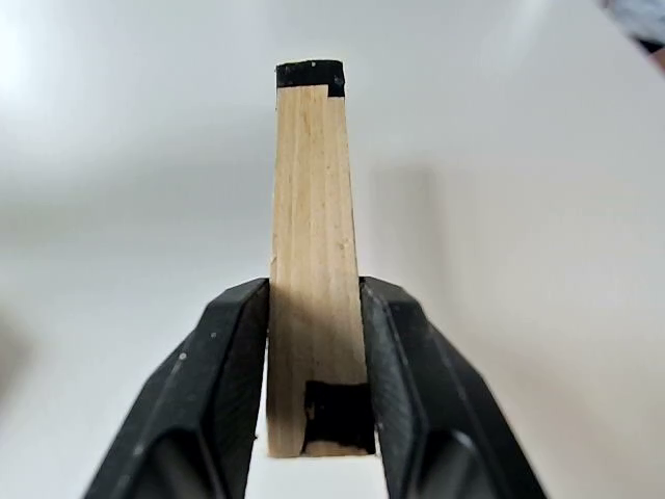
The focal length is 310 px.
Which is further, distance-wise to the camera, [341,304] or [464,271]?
[464,271]

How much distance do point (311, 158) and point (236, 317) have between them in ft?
0.23

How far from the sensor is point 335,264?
3.85 inches

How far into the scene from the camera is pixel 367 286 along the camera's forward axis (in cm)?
8.8

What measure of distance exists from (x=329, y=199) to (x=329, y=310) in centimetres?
3.9

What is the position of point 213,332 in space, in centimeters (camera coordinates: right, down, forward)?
(-2.3, 1.4, 6.7)

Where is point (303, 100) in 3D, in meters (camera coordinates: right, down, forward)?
(-0.007, -0.064, 0.121)

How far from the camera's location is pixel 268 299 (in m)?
0.09

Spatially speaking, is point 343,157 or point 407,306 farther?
point 343,157

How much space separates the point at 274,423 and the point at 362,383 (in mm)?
25

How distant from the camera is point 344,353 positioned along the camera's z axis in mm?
87

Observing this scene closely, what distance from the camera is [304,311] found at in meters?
0.09

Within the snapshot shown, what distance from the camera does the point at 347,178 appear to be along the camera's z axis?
10.9cm

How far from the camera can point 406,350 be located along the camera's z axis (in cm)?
6.2

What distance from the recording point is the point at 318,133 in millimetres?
116

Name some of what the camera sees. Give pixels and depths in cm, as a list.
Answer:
- crossbar (313, 251): 10.1 cm

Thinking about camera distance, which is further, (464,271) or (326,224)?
(464,271)

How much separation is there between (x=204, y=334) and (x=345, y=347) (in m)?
0.04
